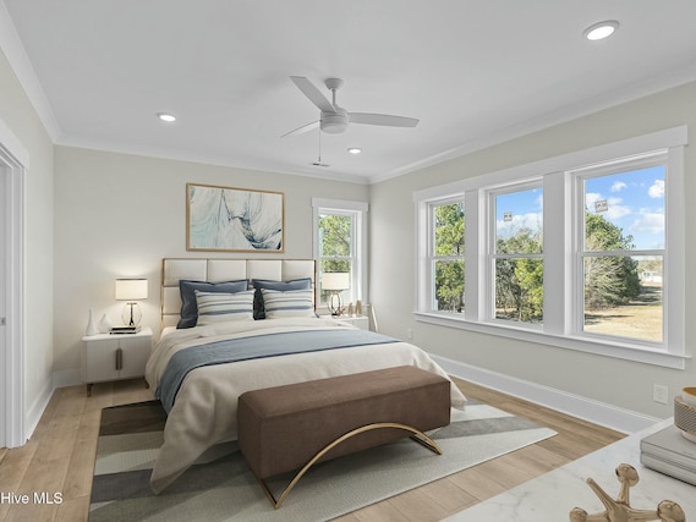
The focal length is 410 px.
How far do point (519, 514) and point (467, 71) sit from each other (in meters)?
2.75

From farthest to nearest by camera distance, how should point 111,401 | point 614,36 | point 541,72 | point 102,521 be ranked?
1. point 111,401
2. point 541,72
3. point 614,36
4. point 102,521

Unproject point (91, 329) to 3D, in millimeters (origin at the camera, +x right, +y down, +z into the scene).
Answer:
(-2539, 677, 4044)

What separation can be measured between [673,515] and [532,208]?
12.3ft

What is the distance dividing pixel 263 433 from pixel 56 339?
320 cm

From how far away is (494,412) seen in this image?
136 inches

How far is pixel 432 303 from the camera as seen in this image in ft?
17.0

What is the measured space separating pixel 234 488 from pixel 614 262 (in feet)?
10.5

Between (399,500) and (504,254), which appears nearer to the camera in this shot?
(399,500)

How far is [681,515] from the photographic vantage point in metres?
0.57

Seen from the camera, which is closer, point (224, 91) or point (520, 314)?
point (224, 91)

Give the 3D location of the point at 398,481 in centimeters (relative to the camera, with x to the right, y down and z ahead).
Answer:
(29, 128, 239)

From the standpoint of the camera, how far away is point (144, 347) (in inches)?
161

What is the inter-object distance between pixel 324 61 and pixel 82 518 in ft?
9.47

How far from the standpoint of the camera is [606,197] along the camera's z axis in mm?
3381

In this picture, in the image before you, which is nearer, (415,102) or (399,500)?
(399,500)

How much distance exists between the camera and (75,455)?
270 cm

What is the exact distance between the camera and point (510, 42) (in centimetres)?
245

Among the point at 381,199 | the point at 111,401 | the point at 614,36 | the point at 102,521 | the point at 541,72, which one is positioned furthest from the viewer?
the point at 381,199

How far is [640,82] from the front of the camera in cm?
295

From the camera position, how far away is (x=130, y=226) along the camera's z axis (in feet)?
14.6

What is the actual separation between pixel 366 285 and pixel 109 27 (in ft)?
14.5

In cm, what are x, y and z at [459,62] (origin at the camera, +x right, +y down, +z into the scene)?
(72, -129, 269)
